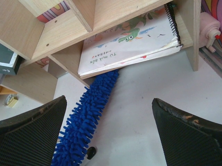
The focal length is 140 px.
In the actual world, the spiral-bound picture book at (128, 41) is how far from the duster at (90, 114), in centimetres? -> 22.4 cm
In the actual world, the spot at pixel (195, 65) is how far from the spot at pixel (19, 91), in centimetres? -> 57.9 cm
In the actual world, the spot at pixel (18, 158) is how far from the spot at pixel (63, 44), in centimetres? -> 27.1 cm
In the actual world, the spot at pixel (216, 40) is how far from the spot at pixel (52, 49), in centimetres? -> 44.9 cm
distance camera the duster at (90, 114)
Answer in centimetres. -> 37.7 cm
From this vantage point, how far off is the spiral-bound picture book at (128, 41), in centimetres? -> 37.1 cm
